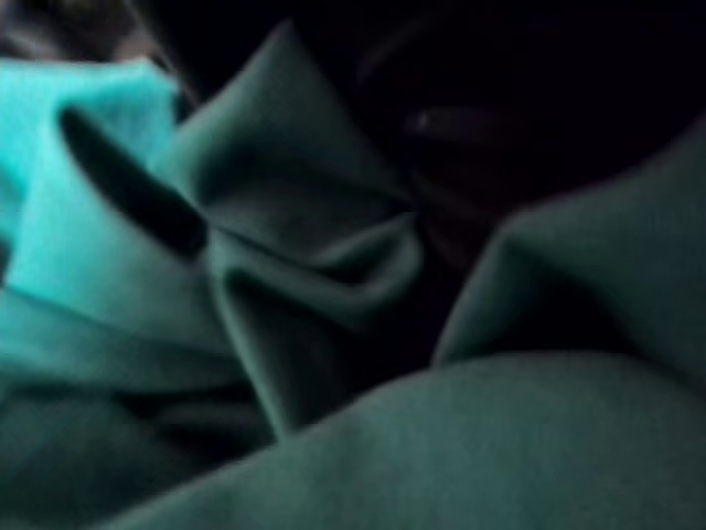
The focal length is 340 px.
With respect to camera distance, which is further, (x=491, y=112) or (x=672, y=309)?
(x=491, y=112)

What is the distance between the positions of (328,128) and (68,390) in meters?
0.075

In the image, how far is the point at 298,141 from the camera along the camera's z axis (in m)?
0.067

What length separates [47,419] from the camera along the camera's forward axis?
0.069 m

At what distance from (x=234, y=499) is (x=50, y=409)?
0.060 meters

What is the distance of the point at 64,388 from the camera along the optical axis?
0.071 m

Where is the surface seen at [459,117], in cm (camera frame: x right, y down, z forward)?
(1.8, -3.1, 6.3)

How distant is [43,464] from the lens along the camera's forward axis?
6.5 cm

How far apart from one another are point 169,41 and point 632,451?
0.091 meters

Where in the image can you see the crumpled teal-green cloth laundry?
(277, 299)

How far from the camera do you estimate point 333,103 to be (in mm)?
66

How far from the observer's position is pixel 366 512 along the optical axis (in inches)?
1.27

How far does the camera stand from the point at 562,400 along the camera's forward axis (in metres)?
0.033

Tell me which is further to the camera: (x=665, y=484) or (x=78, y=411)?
(x=78, y=411)

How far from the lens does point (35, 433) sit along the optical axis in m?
0.068

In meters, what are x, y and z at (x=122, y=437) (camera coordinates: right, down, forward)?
(-0.046, 0.030, 0.067)
